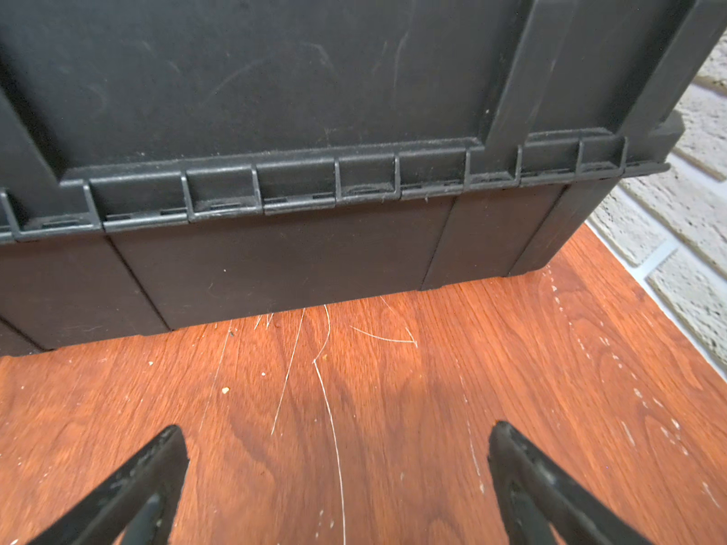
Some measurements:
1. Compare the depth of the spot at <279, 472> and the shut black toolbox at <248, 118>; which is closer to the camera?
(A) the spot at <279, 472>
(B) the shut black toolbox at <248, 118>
(B) the shut black toolbox at <248, 118>
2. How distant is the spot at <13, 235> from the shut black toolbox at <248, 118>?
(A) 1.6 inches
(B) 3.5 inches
(B) 3.5 inches
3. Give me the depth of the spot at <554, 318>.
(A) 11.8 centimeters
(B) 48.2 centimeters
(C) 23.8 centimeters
(C) 23.8 centimeters
